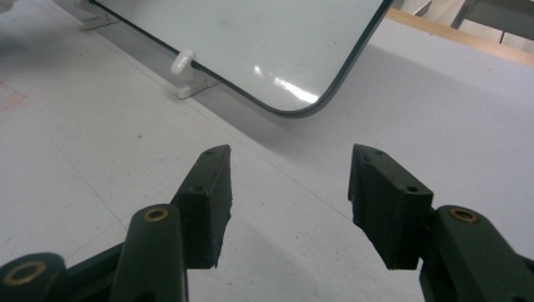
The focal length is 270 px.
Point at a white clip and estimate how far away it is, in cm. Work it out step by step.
Position in the image: (199, 79)
Edge pixels: (181, 52), (198, 91)
Size in pixels = √((198 − 181)² + (91 − 52)²) = 43 px
Physical size ≈ 3.5 cm
Distance = focal length × physical size / size in pixels = 270 × 3.5 / 43 = 22.0 cm
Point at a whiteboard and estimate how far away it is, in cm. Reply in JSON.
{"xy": [277, 47], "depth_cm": 18.7}
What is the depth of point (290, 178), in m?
0.185
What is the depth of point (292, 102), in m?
0.177
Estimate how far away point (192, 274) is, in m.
0.141
